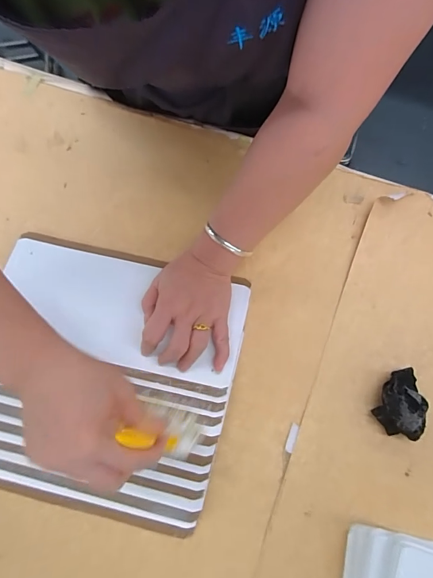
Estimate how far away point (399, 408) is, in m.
0.37
